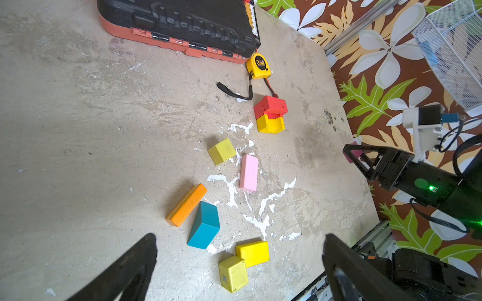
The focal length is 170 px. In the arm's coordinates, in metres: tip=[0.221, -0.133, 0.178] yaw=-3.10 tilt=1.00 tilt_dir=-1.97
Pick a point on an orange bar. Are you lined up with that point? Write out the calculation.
Orange bar: pixel (189, 201)
Going straight down, the gripper lands at: (166, 233)
Gap right in the picture ~ 0.017 m
Gap up in the picture ~ 0.036 m
Picture right, in the arm's axes = (cos(yaw), sin(yaw)) = (cos(-3.10), sin(-3.10)) = (-0.999, -0.042)
Picture up, in the arm's axes = (-sin(yaw), cos(yaw)) = (0.042, -0.999)
Move = gap right * picture right + gap up * picture up = 0.017 * (-0.999, -0.042) + 0.036 * (0.042, -0.999) = (-0.015, -0.037) m
New position = tip + move = (0.221, -0.133) + (-0.015, -0.037) = (0.206, -0.170) m
Distance to move = sqrt((-0.015)**2 + (-0.037)**2) = 0.040 m
Lined up (within 0.02 m)? 0.040 >= 0.02, so no
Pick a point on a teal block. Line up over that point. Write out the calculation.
Teal block: pixel (206, 227)
Going straight down, the gripper lands at: (166, 233)
Gap right in the picture ~ 0.044 m
Gap up in the picture ~ 0.006 m
Picture right, in the arm's axes = (cos(yaw), sin(yaw)) = (cos(-3.10), sin(-3.10)) = (-0.999, -0.042)
Picture up, in the arm's axes = (-sin(yaw), cos(yaw)) = (0.042, -0.999)
Move = gap right * picture right + gap up * picture up = 0.044 * (-0.999, -0.042) + 0.006 * (0.042, -0.999) = (-0.044, -0.008) m
New position = tip + move = (0.221, -0.133) + (-0.044, -0.008) = (0.177, -0.141) m
Distance to move = sqrt((-0.044)**2 + (-0.008)**2) = 0.045 m
Lined up already (within 0.02 m)? 0.045 >= 0.02, so no
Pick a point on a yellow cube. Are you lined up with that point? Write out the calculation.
Yellow cube: pixel (253, 252)
Going straight down, the gripper lands at: (166, 233)
Gap right in the picture ~ 0.134 m
Gap up in the picture ~ -0.030 m
Picture right, in the arm's axes = (cos(yaw), sin(yaw)) = (cos(-3.10), sin(-3.10)) = (-0.999, -0.042)
Picture up, in the arm's axes = (-sin(yaw), cos(yaw)) = (0.042, -0.999)
Move = gap right * picture right + gap up * picture up = 0.134 * (-0.999, -0.042) + (-0.030) * (0.042, -0.999) = (-0.135, 0.024) m
New position = tip + move = (0.221, -0.133) + (-0.135, 0.024) = (0.086, -0.109) m
Distance to move = sqrt((-0.135)**2 + 0.024**2) = 0.137 m
Lined up (within 0.02 m)? 0.137 >= 0.02, so no
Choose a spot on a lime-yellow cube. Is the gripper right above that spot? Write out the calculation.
Lime-yellow cube: pixel (221, 152)
Going straight down, the gripper lands at: (166, 233)
Gap right in the picture ~ 0.060 m
Gap up in the picture ~ 0.111 m
Picture right, in the arm's axes = (cos(yaw), sin(yaw)) = (cos(-3.10), sin(-3.10)) = (-0.999, -0.042)
Picture up, in the arm's axes = (-sin(yaw), cos(yaw)) = (0.042, -0.999)
Move = gap right * picture right + gap up * picture up = 0.060 * (-0.999, -0.042) + 0.111 * (0.042, -0.999) = (-0.055, -0.113) m
New position = tip + move = (0.221, -0.133) + (-0.055, -0.113) = (0.166, -0.246) m
Distance to move = sqrt((-0.055)**2 + (-0.113)**2) = 0.126 m
Lined up (within 0.02 m)? 0.126 >= 0.02, so no
